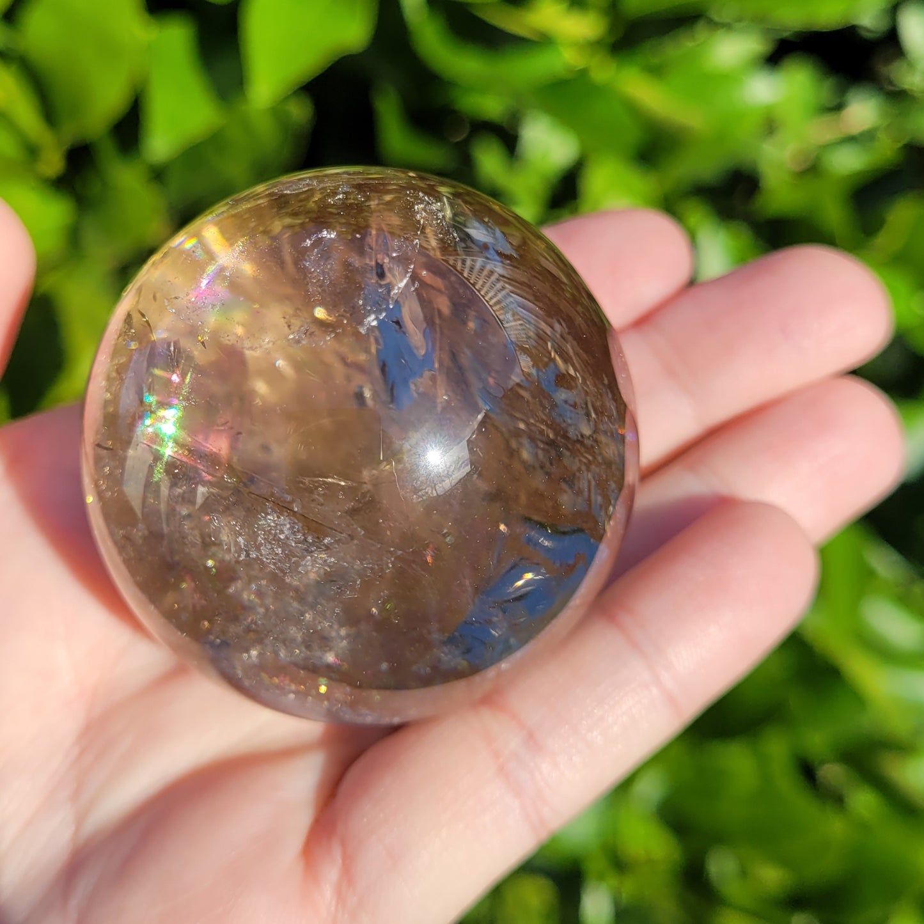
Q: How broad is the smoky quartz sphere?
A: That'd be about 5.5cm.
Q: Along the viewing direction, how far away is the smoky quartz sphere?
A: Looks like 13.6cm.
